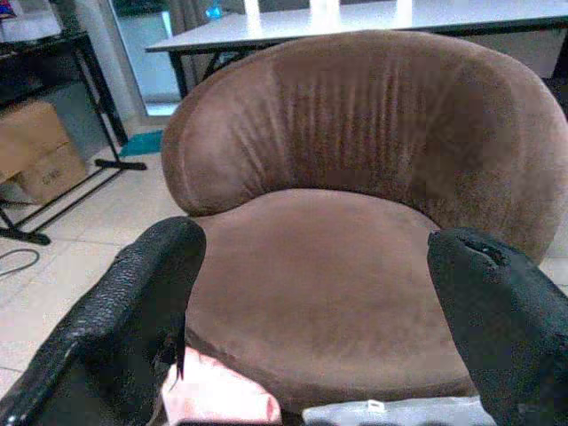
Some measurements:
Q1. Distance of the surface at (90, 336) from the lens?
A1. 6 centimeters.

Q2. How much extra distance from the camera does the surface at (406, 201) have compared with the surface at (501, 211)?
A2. 27 centimeters.

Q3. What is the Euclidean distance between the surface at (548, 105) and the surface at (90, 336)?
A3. 77 centimeters.

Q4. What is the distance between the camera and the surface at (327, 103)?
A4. 88 centimeters.

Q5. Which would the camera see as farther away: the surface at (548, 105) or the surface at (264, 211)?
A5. The surface at (264, 211).

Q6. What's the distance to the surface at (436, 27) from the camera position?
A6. 91 centimeters.

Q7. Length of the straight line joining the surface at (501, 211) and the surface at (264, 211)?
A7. 51 centimeters.

